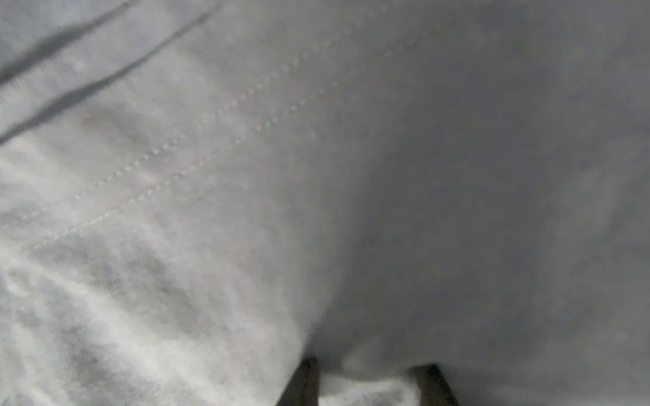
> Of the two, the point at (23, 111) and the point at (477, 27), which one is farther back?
The point at (23, 111).
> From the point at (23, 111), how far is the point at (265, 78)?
Estimated: 57 mm.
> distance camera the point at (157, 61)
Estimated at 87 mm.
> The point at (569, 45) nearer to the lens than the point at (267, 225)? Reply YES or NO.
YES
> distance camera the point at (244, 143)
It's 90 mm away.
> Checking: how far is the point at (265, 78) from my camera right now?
Around 85 mm.
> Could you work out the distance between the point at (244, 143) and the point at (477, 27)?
Approximately 57 mm.
